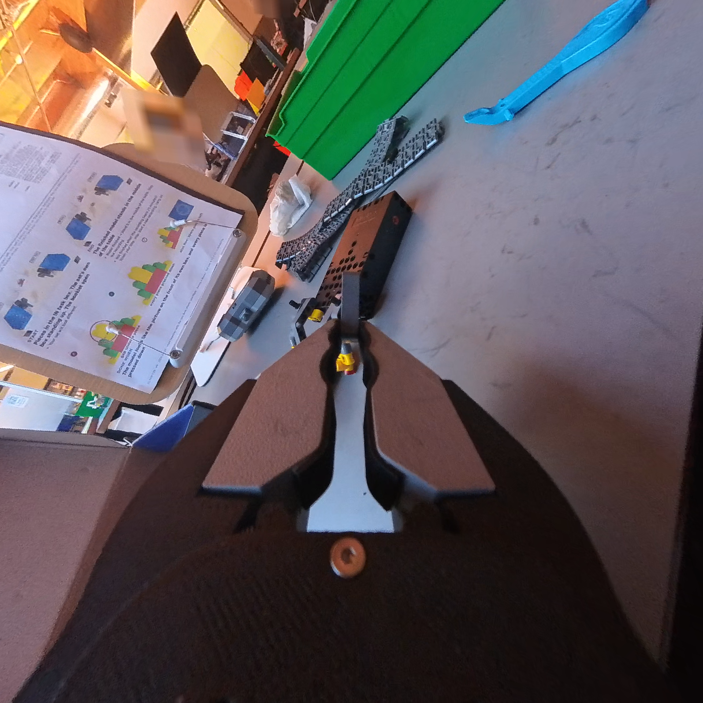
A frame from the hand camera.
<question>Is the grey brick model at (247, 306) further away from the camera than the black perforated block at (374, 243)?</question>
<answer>Yes.</answer>
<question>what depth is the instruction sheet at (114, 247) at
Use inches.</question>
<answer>About 15.7in from the camera.</answer>
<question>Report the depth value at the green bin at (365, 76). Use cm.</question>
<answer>About 33.1cm from the camera.</answer>
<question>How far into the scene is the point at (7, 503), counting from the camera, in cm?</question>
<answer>It's roughly 36.2cm from the lens.</answer>
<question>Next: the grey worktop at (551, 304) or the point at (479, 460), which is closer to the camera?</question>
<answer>The closer one is the point at (479, 460).</answer>
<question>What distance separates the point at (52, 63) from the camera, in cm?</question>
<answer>Looks like 448.8cm.</answer>
